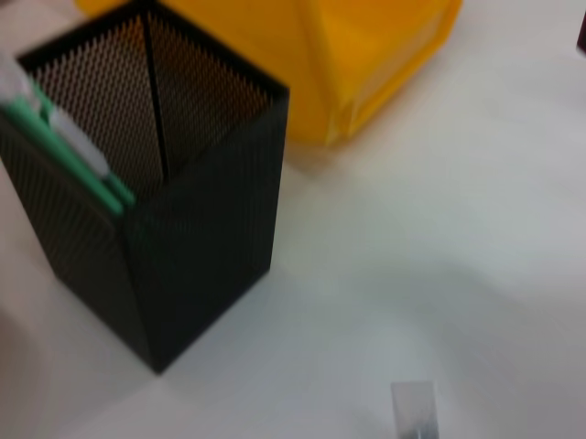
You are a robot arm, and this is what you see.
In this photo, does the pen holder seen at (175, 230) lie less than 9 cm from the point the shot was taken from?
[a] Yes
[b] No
b
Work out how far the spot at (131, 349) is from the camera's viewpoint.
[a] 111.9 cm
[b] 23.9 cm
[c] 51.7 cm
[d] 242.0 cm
b
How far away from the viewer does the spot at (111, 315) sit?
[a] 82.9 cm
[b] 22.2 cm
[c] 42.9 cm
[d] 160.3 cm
b
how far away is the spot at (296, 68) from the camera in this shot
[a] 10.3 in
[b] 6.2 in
a
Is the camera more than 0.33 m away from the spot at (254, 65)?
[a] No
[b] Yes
a
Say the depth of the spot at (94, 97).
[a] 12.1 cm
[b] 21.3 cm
b
